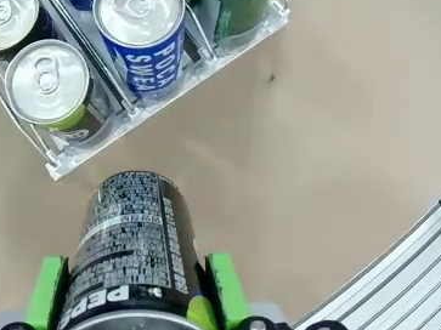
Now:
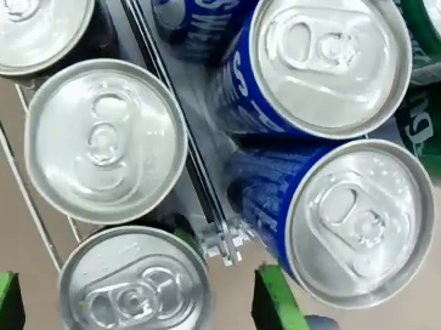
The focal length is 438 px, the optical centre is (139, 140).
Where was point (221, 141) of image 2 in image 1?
hidden
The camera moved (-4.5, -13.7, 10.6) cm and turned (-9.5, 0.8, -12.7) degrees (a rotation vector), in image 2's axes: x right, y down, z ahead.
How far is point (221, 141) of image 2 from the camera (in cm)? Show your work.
In image 1: hidden, so can't triangulate
Depth by eye ≈ 25.1 cm
